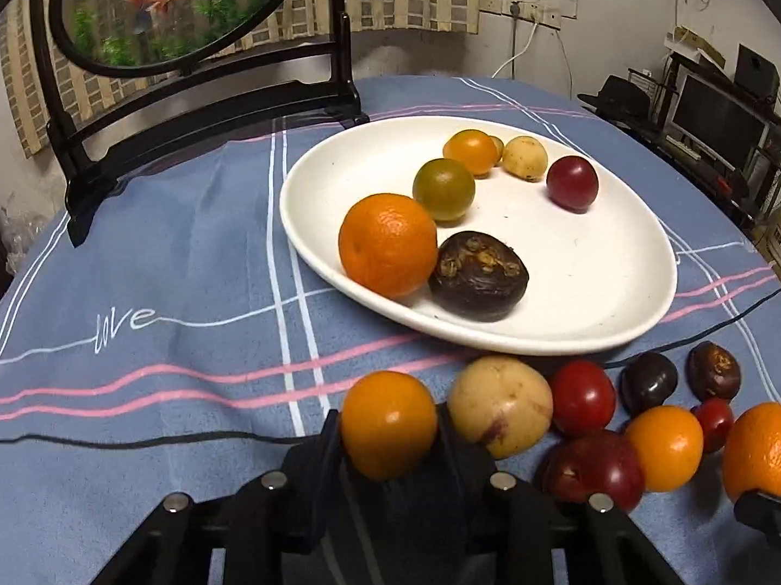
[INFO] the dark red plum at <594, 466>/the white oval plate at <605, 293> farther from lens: the white oval plate
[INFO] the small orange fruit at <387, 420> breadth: 1.3 in
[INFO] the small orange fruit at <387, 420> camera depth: 4.0 in
